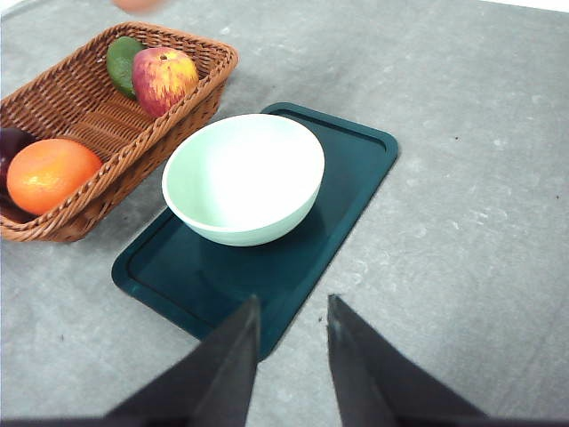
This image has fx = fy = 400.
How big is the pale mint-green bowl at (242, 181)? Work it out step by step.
Real size ~ 12.6 cm
Opposite edges: (169, 159), (316, 196)
Size in the image = sqrt((316 - 169)**2 + (196 - 159)**2) = 152 px
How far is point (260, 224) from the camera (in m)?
0.290
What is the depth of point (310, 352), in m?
0.296
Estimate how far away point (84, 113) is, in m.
0.488
